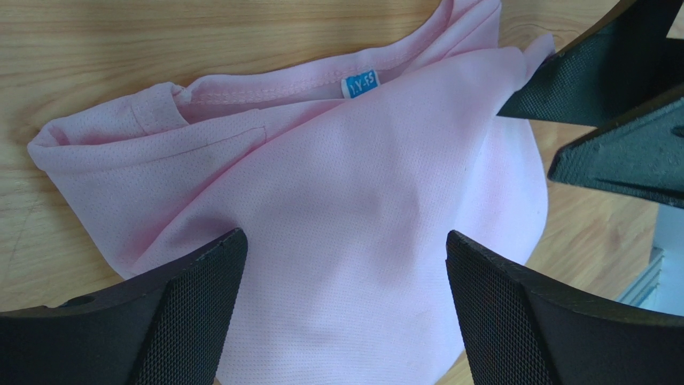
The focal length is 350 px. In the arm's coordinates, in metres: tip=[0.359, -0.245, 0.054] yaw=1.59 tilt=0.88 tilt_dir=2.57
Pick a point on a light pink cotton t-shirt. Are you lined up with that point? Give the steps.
Light pink cotton t-shirt: pixel (348, 178)
Spot straight below the gripper: (325, 231)
Gap right in the picture ≈ 0.010 m
Gap up in the picture ≈ 0.025 m
Picture right, in the arm's axes = (cos(yaw), sin(yaw)) = (cos(1.59), sin(1.59)) = (-0.019, 1.000)
Picture up, in the arm's axes = (-sin(yaw), cos(yaw)) = (-1.000, -0.019)
Move = gap right × picture right + gap up × picture up = 0.010 × (-0.019, 1.000) + 0.025 × (-1.000, -0.019) = (-0.025, 0.010) m
New position = tip + move = (0.359, -0.245) + (-0.025, 0.010) = (0.334, -0.235) m
Length of the move = √((-0.025)² + 0.010²) = 0.027 m
Lined up (within 0.02 m)? 0.027 ≥ 0.02, so no
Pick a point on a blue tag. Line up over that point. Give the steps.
Blue tag: pixel (357, 84)
Spot straight below the gripper: (325, 231)
Gap right in the picture ≈ 0.030 m
Gap up in the picture ≈ 0.070 m
Picture right, in the arm's axes = (cos(yaw), sin(yaw)) = (cos(1.59), sin(1.59)) = (-0.019, 1.000)
Picture up, in the arm's axes = (-sin(yaw), cos(yaw)) = (-1.000, -0.019)
Move = gap right × picture right + gap up × picture up = 0.030 × (-0.019, 1.000) + 0.070 × (-1.000, -0.019) = (-0.071, 0.029) m
New position = tip + move = (0.359, -0.245) + (-0.071, 0.029) = (0.288, -0.216) m
Length of the move = √((-0.071)² + 0.029²) = 0.077 m
Already lined up (within 0.02 m)? 0.077 ≥ 0.02, so no
